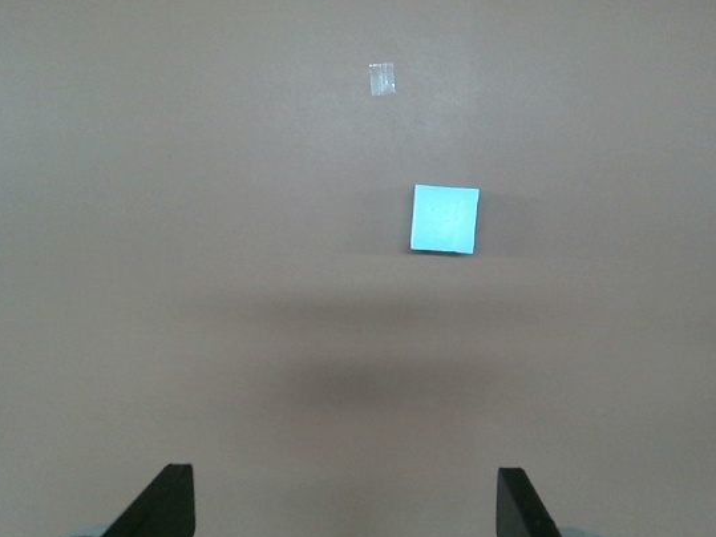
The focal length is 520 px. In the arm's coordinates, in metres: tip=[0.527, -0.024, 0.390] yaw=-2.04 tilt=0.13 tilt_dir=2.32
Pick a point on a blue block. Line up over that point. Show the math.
Blue block: at (445, 210)
Where the gripper would land: (387, 262)
Error right in the picture: about 0.059 m
Error up in the picture: about 0.057 m
Picture right, in the arm's axes = (cos(yaw), sin(yaw)) = (cos(-2.04), sin(-2.04)) = (-0.452, -0.892)
Picture up, in the arm's axes = (-sin(yaw), cos(yaw)) = (0.892, -0.452)
Move = error right * picture right + error up * picture up = 0.059 * (-0.452, -0.892) + 0.057 * (0.892, -0.452) = (0.024, -0.078) m
Target = tip + move = (0.527, -0.024) + (0.024, -0.078) = (0.551, -0.102) m
Length of the move = sqrt(0.024^2 + (-0.078)^2) = 0.082 m
Lined up before the move (within 0.02 m)? 0.082 >= 0.02, so no
